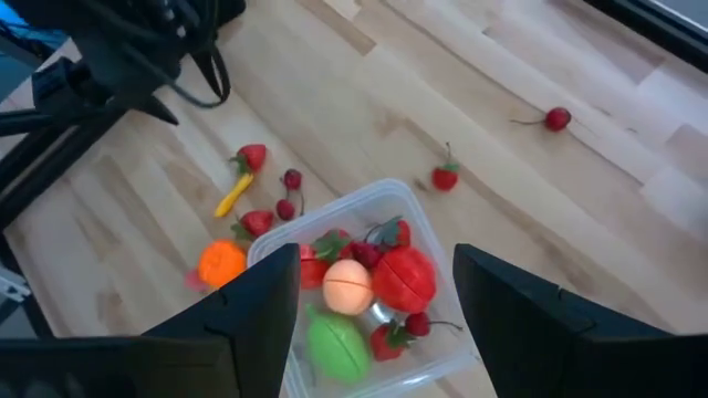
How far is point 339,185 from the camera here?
16.16 inches

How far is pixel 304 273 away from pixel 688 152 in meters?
0.387

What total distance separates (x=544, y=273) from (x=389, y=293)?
153 mm

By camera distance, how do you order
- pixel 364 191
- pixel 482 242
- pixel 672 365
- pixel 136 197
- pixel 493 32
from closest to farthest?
pixel 672 365 < pixel 364 191 < pixel 482 242 < pixel 493 32 < pixel 136 197

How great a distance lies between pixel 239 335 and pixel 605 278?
14.89 inches

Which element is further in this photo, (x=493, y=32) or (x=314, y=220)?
(x=493, y=32)

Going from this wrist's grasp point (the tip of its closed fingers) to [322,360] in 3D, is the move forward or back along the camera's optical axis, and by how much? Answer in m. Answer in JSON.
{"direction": "forward", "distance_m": 0.220}

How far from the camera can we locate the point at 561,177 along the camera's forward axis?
0.362 m

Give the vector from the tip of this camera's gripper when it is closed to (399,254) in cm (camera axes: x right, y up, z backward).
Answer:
(3.3, -3.4, -22.4)

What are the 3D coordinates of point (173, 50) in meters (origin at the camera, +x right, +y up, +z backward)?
(-0.127, 0.105, -0.254)

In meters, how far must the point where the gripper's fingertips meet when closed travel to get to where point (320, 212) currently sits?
0.230

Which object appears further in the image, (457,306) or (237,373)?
(457,306)

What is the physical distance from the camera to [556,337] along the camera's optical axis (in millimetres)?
64

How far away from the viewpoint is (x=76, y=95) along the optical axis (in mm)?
282

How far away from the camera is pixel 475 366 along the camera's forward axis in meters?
0.340

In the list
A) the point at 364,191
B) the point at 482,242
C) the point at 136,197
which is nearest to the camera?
the point at 364,191

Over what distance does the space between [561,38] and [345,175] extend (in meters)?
0.282

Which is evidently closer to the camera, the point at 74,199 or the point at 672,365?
the point at 672,365

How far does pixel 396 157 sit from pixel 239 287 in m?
0.343

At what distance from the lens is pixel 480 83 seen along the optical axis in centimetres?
40.3

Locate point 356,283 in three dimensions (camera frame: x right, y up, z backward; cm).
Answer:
(0.4, -7.7, -32.8)

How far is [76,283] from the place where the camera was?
0.458m

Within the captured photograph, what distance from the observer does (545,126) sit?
37.6 cm

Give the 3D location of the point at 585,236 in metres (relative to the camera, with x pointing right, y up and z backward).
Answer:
(0.224, -0.037, -0.345)

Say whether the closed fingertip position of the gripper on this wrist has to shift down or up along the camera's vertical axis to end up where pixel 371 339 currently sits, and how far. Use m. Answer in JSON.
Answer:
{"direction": "down", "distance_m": 0.117}

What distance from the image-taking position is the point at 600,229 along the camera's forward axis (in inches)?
13.51

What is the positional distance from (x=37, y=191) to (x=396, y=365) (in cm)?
54.1
